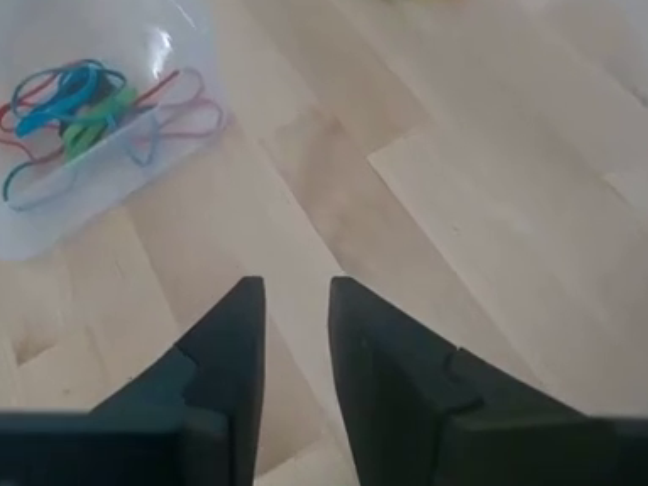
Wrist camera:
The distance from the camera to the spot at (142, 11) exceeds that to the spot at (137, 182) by 66 millimetres.
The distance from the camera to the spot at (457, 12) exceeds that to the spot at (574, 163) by 52 millimetres.
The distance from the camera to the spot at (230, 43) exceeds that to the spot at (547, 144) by 55 millimetres.
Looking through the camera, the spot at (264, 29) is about 377 millimetres away.
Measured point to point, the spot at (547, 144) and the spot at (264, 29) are 196 millimetres apart.
